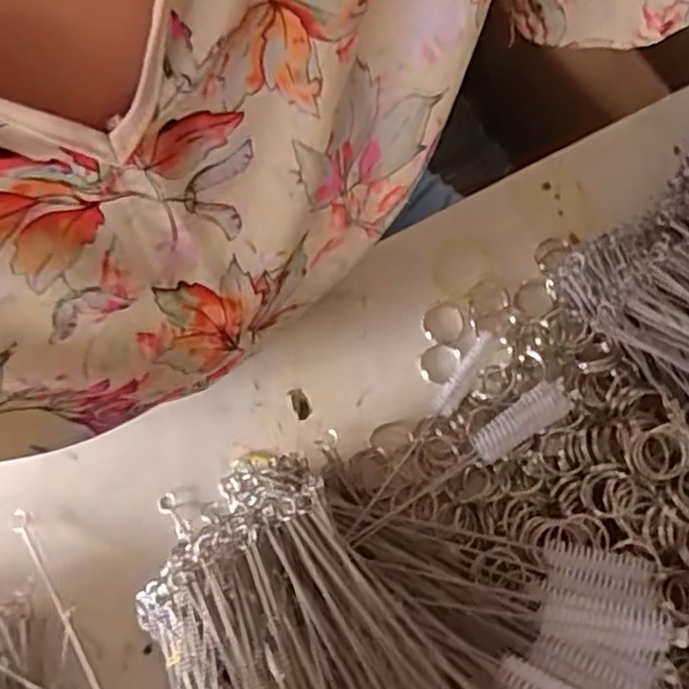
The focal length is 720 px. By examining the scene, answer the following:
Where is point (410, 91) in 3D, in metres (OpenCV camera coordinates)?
(0.025, -0.096, 0.274)

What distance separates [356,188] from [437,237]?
148 mm

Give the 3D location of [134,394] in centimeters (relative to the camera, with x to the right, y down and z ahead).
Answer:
(-8.2, 2.0, 28.5)

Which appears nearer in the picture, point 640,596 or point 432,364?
point 640,596

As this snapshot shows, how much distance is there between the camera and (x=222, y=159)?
25.4 cm

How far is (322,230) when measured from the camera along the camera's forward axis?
299 millimetres

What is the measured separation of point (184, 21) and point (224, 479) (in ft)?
0.800

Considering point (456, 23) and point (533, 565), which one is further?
point (533, 565)

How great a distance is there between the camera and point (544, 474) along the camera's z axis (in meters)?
0.370

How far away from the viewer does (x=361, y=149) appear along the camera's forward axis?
28.6 centimetres

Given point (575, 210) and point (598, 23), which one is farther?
point (575, 210)

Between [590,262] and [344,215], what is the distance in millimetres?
176

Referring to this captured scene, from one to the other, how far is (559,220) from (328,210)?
0.207m

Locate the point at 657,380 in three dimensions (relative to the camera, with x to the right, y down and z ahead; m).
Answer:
(0.165, 0.019, 0.370)

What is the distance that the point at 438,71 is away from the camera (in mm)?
268

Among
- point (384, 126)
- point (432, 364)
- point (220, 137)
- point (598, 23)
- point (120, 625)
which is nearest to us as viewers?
point (220, 137)

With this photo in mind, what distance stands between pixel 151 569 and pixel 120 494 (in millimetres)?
44

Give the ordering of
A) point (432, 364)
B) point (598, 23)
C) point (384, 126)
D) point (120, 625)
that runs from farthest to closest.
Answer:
point (432, 364)
point (120, 625)
point (598, 23)
point (384, 126)

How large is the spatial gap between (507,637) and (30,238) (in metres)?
0.246

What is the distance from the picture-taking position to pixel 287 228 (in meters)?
0.276

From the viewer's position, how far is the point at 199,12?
8.21 inches

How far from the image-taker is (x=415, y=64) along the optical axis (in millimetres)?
268

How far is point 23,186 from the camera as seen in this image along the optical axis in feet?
0.697
